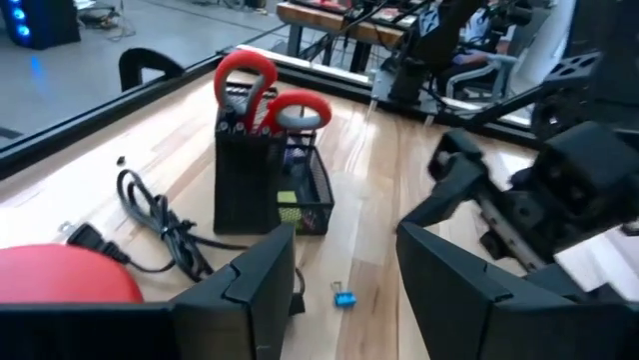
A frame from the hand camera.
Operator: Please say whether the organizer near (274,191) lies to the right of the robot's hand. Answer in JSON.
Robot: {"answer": false}
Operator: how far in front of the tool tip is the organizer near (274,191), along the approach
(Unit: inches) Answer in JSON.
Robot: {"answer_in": 6.1}
